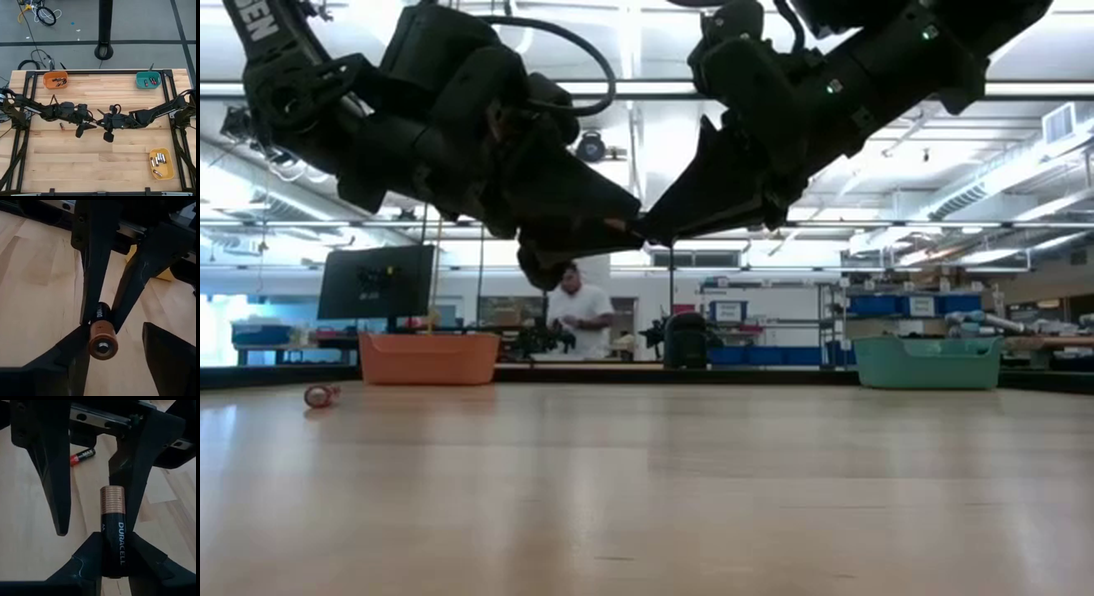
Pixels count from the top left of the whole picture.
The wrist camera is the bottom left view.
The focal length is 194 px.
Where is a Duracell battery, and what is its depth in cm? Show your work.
Position in the image: (113, 534)
Edge pixels: (113, 485), (115, 577)
Span in the image = √((115 - 113)² + (577 - 485)²) = 92 px
Physical span ≈ 4.8 cm
Depth = focal length · physical span / span in the image = 194 · 4.8 / 92 = 10.1 cm
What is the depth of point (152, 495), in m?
0.275
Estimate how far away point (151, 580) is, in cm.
6.3
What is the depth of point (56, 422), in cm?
9.6
